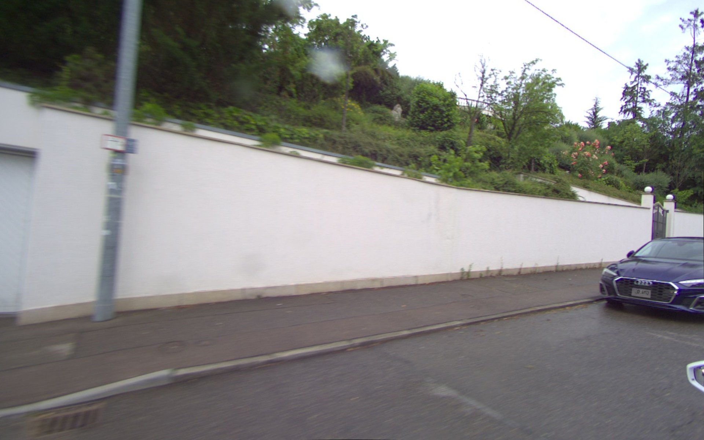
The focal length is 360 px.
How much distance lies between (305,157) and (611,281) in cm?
628

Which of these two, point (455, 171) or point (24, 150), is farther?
point (455, 171)

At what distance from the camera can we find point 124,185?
5.45 metres

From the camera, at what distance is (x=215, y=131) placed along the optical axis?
6.88 metres

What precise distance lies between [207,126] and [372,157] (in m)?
4.38

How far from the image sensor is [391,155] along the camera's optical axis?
10285 millimetres

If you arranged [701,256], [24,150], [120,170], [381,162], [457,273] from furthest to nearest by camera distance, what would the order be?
1. [381,162]
2. [457,273]
3. [701,256]
4. [24,150]
5. [120,170]

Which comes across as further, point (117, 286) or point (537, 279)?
point (537, 279)

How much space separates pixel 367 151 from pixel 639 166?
2757 centimetres

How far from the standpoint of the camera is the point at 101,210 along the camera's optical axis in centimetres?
516

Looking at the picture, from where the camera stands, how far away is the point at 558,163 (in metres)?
20.3

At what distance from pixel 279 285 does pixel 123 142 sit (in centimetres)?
330

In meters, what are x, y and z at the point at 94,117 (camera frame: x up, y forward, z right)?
(1.46, 5.24, -3.77)

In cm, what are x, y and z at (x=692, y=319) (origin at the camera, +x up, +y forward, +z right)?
(-159, 615, 575)

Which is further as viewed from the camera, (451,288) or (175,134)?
(451,288)

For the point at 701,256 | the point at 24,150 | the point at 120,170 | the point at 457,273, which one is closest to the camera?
the point at 120,170

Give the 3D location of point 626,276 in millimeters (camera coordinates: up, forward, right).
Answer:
(-969, 6769, 5088)

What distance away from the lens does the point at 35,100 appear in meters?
5.54

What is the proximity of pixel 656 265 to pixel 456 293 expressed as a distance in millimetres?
3515

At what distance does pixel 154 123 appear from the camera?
20.8ft

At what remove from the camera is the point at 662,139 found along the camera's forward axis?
3014 cm

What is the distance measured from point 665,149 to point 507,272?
28.0 m

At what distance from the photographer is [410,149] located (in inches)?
419
